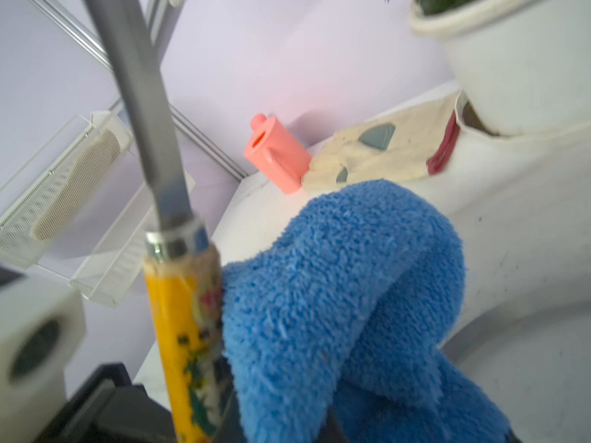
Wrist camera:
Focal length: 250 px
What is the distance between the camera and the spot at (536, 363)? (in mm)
Roughly 170 millimetres
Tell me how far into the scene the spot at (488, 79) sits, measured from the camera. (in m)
Roughly 0.213 metres
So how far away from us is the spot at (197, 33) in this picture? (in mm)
Roughly 482 millimetres
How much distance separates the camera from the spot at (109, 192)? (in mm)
Roughly 599 millimetres
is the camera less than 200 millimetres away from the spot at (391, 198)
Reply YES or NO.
YES
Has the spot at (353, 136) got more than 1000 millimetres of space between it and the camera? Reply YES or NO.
NO
